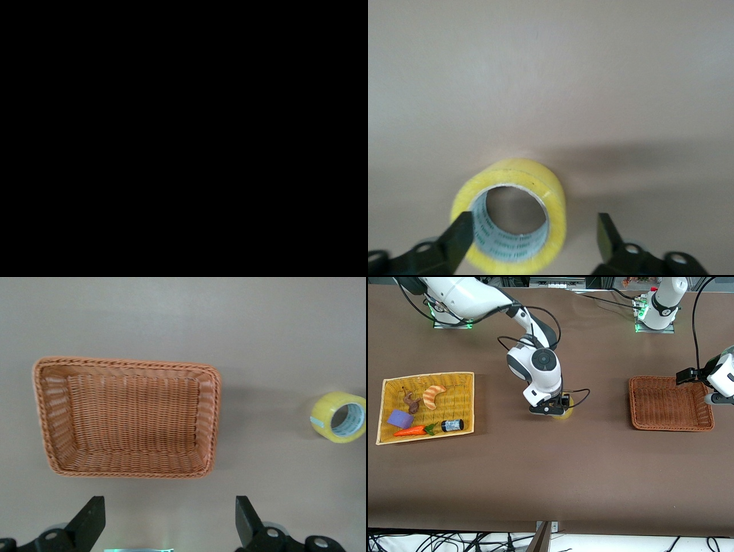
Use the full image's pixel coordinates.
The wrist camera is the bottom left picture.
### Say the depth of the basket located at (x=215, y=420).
About 431 mm

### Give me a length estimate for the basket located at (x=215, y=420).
About 336 mm

